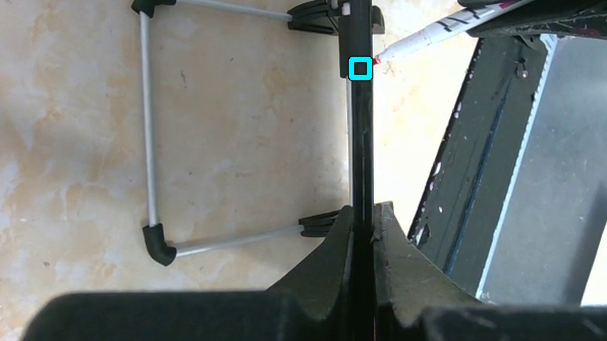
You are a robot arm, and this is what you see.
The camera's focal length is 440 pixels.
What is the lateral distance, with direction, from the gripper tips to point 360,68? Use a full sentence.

The side-to-side move that centers the gripper on point 360,68 is 0.2cm to the left.

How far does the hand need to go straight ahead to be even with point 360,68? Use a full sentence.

Looking down the gripper's axis, the fingertips are behind point 360,68 by 0.9cm.

